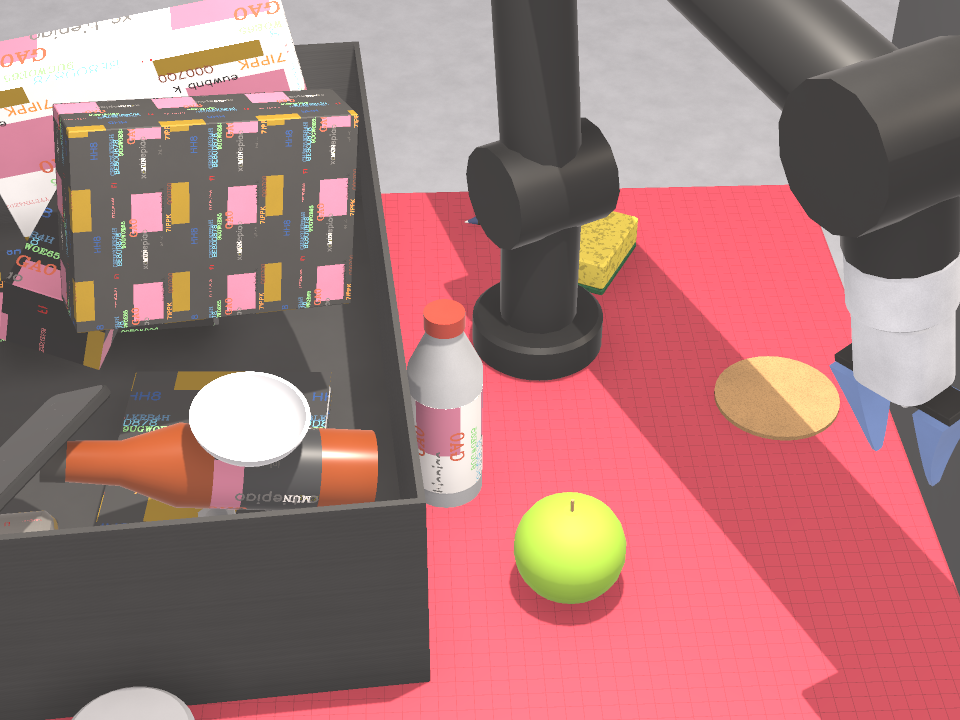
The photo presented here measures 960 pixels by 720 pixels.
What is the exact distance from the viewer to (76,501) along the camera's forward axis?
3.961 feet

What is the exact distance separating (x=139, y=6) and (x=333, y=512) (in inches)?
108.94

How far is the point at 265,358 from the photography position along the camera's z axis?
134.2 cm

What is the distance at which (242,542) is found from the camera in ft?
3.187

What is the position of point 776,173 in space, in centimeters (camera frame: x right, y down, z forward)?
(56.0, -35.2, 298.2)

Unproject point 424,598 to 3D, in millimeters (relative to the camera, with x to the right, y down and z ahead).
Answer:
(-36, 155, 1024)

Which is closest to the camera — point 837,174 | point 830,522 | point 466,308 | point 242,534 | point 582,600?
point 837,174

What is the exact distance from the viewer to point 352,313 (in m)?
1.391

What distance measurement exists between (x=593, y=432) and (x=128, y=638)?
42.9cm

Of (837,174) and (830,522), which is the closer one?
(837,174)

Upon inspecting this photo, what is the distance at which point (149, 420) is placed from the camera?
49.24 inches

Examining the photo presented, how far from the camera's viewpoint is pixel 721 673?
108.4cm

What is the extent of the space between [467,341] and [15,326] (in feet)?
1.137

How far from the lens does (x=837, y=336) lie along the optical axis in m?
1.374

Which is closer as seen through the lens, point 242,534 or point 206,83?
point 242,534

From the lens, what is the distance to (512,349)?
1.307 meters

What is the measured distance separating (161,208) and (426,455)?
0.871ft
